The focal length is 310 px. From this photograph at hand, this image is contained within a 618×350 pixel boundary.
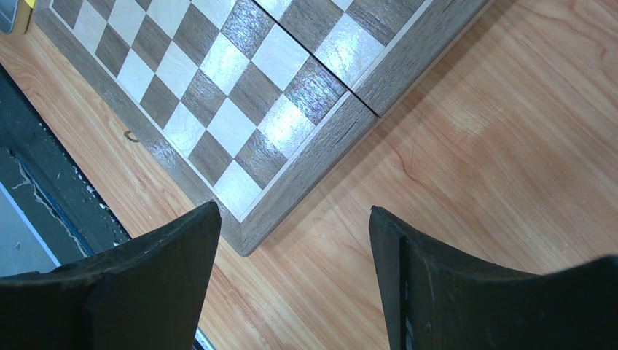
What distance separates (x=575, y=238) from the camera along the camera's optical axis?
172mm

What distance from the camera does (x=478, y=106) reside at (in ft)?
0.59

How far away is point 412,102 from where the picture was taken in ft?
0.63

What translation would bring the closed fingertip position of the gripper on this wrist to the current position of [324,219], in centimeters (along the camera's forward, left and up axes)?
(8.1, -2.0, -1.6)

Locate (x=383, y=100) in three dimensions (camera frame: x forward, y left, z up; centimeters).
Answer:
(17.4, -4.3, 4.1)

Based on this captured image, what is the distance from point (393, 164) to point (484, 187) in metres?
0.06

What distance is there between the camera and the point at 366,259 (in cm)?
22.3

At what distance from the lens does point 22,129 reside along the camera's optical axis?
0.36m

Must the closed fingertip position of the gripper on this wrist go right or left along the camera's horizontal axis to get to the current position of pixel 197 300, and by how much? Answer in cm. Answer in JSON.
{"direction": "left", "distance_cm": 3.6}

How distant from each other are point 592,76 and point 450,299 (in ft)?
0.54

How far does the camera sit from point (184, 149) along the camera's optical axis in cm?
23.6

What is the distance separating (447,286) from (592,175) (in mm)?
158

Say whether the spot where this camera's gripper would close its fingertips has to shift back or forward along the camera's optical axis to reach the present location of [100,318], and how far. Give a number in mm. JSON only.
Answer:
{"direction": "back", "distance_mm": 86}

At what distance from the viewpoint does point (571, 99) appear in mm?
162

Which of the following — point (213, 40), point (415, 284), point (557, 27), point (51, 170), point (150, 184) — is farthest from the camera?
point (51, 170)

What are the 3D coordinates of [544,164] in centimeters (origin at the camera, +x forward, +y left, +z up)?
(17.2, -13.2, 0.5)

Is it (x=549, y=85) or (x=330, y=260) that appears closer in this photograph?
(x=549, y=85)

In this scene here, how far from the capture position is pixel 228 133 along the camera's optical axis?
218 millimetres

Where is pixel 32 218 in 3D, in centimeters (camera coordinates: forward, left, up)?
(37.4, 33.0, -5.4)

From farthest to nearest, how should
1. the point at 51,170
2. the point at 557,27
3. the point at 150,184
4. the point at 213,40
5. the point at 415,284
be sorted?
the point at 51,170, the point at 150,184, the point at 213,40, the point at 557,27, the point at 415,284

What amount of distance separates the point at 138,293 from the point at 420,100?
0.575ft

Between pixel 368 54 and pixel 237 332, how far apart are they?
0.26 meters

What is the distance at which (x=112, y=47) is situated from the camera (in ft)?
0.81

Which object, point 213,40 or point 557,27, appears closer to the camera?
point 557,27

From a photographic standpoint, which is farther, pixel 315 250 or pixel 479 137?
pixel 315 250

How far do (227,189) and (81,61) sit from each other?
0.17m

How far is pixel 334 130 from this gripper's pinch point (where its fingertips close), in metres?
0.06
